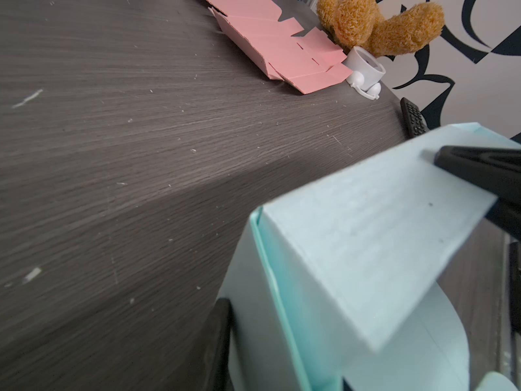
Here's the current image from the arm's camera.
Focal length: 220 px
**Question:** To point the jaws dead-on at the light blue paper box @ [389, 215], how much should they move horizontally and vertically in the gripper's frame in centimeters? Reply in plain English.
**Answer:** 4.4 centimetres to the right and 4.9 centimetres up, then it's aligned.

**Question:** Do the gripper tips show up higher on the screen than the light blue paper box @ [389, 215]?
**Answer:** No.

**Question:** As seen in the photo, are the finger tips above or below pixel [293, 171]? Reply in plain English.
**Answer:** The finger tips appear below pixel [293, 171] in the photo.

